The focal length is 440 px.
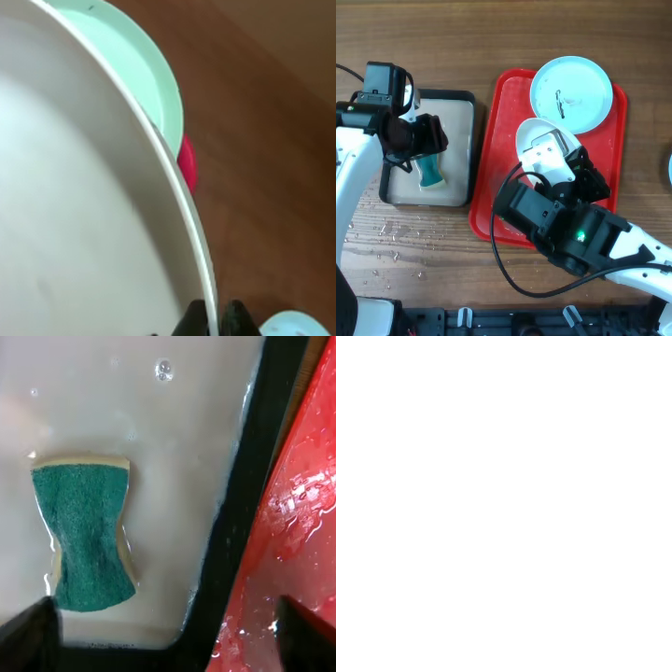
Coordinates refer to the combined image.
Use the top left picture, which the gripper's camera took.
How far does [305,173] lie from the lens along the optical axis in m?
0.594

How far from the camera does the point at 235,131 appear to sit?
0.525 meters

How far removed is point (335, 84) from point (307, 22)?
132mm

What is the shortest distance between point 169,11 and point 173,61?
0.076m

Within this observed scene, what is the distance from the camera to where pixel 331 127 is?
696 mm

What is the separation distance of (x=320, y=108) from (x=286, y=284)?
0.335 metres

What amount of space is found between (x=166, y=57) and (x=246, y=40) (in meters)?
0.184

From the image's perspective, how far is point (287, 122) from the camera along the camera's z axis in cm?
61.3

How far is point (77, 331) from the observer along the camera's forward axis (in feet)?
0.434

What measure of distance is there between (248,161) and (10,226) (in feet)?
1.342

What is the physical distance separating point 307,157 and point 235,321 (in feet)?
1.859

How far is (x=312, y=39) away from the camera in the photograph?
60.8cm

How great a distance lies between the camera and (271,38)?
621 millimetres

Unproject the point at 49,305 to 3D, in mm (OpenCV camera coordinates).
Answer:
(-35, 41, 136)

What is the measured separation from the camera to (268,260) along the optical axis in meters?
0.475

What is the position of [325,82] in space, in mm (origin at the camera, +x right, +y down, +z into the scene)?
(252, -136, 672)

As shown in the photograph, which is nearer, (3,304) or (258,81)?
(3,304)

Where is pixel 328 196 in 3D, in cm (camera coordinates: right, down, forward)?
(23.2, 4.1, 61.1)

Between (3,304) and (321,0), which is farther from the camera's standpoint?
(321,0)

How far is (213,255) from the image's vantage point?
1.400 ft

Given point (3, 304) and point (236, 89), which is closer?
point (3, 304)
